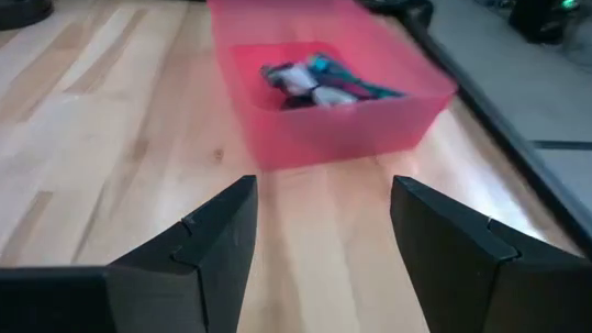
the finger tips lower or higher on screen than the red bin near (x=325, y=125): lower
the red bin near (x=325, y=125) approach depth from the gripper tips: 17.1 cm
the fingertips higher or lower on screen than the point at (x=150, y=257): higher
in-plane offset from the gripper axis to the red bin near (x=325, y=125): right: 1.1 cm, then down: 3.6 cm
